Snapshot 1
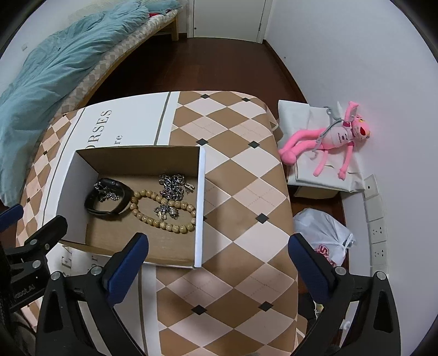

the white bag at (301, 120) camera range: 63.3 centimeters.
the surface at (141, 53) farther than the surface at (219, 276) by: 104.3 centimeters.
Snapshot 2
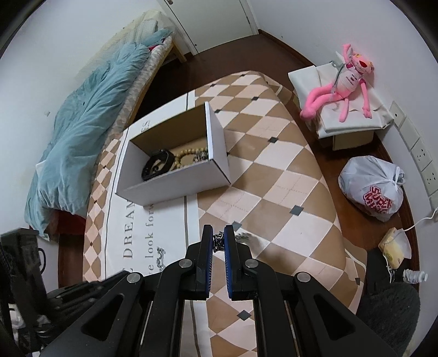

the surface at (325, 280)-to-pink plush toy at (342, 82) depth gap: 29.8 centimeters.
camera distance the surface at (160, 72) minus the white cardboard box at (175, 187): 161.8 centimeters.
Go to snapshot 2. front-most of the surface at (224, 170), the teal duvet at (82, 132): The surface at (224, 170).
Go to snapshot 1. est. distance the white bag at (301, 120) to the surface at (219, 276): 69.9 centimeters.
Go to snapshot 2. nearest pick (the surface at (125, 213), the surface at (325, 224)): The surface at (325, 224).
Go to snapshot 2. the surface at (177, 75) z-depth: 156.2 centimeters.
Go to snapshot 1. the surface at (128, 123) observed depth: 26.6 centimeters.
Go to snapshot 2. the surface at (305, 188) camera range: 19.7 centimeters.
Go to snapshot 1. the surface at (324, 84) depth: 66.8 centimeters.
